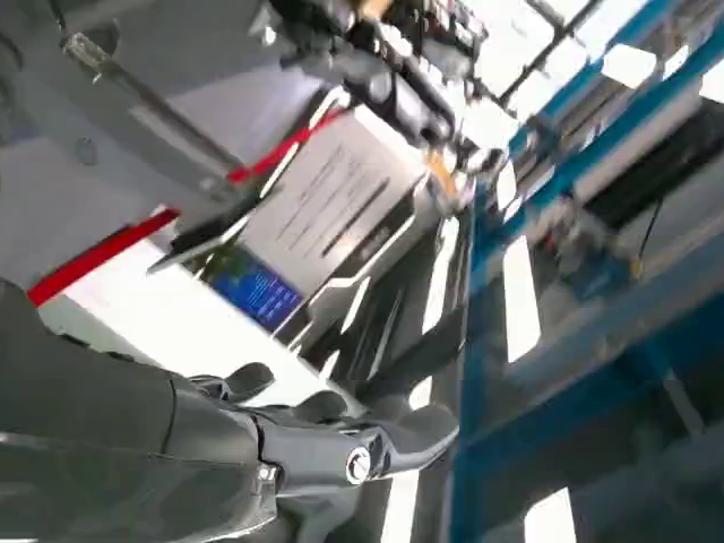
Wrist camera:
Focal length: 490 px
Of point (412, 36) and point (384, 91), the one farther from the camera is point (412, 36).
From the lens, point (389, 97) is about one hundred ninety-six centimetres away.
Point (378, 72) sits one hundred ninety centimetres from the camera.
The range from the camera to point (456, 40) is four hundred eleven centimetres.
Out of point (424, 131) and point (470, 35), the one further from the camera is point (470, 35).
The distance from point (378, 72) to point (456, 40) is two hundred fifty-nine centimetres.
